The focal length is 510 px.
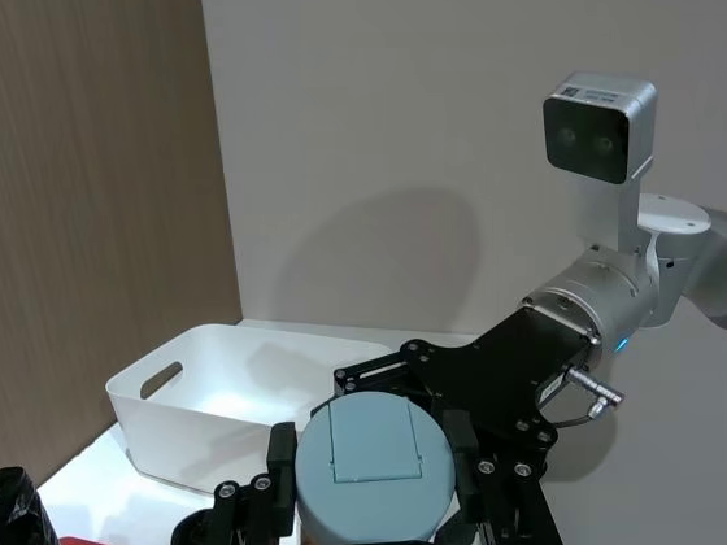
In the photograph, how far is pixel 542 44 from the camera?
70.5 centimetres

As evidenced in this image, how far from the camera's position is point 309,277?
3.059 feet

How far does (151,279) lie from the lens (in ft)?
2.469

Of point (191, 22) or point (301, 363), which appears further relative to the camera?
point (191, 22)

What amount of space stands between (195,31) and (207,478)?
67.6 centimetres

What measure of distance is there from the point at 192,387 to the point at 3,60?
0.443 meters

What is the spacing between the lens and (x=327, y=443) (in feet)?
0.539

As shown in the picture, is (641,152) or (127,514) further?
(127,514)

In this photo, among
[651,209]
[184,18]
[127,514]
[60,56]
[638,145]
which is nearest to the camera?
[638,145]

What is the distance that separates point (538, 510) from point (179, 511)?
1.627 ft

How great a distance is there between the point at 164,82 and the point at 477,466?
76.4 cm

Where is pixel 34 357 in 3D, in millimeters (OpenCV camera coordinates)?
(-374, 97, 568)

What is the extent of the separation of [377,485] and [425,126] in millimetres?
698

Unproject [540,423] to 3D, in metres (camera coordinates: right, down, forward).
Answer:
(0.080, 0.068, 0.233)

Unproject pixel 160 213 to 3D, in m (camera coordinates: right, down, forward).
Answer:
(-0.307, -0.089, 0.764)

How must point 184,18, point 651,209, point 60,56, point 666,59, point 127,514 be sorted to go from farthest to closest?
point 184,18, point 666,59, point 60,56, point 127,514, point 651,209

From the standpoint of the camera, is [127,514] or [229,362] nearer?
[127,514]

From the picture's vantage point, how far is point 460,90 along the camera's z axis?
755 millimetres

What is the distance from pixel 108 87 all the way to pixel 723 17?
2.570 ft

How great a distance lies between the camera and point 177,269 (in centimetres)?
80.9

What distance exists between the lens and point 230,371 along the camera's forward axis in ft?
2.383

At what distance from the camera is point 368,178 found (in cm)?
84.1

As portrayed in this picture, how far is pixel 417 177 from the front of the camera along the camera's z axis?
2.680ft
